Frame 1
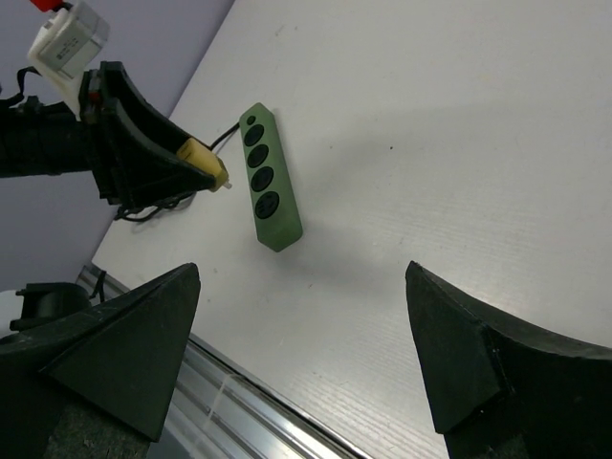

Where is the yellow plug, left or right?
left
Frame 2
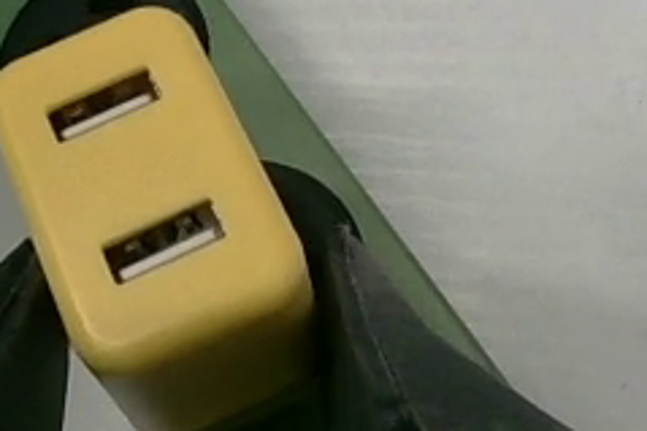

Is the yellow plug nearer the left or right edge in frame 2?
left
